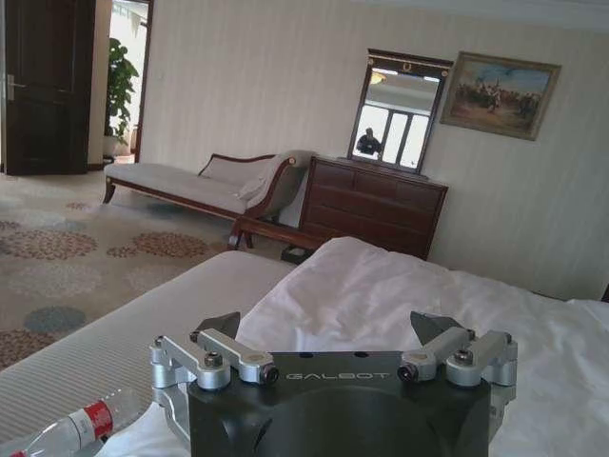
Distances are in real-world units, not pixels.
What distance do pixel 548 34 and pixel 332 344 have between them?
11.037ft

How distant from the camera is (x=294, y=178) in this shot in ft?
10.754

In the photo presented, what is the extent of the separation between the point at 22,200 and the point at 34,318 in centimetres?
191.3

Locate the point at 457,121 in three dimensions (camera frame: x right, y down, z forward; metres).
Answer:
(1.313, -0.981, 3.248)

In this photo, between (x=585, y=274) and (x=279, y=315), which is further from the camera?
(x=585, y=274)

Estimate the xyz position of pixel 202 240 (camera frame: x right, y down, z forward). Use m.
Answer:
(-0.859, 0.052, 3.094)

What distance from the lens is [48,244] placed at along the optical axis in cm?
241.3

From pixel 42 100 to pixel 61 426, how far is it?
166.54 inches

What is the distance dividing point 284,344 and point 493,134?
122.87 inches

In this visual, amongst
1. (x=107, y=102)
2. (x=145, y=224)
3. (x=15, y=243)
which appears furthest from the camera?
(x=107, y=102)

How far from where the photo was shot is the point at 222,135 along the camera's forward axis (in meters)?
3.843

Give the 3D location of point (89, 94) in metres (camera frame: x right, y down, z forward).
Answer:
(-2.445, -1.576, 4.198)

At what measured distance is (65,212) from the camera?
3.028m

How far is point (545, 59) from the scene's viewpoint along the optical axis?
299.1 cm

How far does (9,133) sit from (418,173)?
391.4cm

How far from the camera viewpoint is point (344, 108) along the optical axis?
3.475 meters

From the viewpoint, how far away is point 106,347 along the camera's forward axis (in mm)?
951

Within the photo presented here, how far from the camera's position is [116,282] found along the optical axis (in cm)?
215.0

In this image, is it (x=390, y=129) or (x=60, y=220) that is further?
(x=390, y=129)

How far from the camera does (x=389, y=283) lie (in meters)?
1.293

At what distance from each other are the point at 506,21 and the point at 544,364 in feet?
10.065

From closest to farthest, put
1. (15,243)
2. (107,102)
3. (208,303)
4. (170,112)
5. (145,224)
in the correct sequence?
(208,303) → (15,243) → (145,224) → (170,112) → (107,102)

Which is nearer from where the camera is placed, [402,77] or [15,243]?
[15,243]
